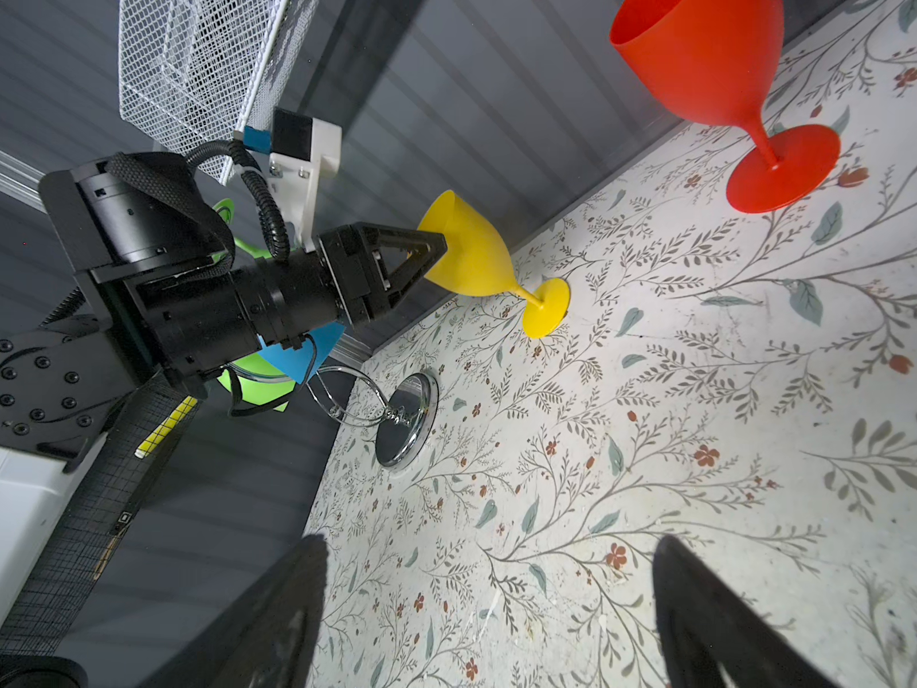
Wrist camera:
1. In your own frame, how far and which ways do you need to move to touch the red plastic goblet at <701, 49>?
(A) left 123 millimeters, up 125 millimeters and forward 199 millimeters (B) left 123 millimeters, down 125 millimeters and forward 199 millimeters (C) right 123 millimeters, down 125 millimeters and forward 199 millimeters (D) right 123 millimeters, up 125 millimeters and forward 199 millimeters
D
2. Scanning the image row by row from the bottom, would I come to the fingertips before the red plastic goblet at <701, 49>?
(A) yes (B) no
A
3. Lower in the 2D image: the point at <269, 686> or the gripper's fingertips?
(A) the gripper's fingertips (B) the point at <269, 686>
B
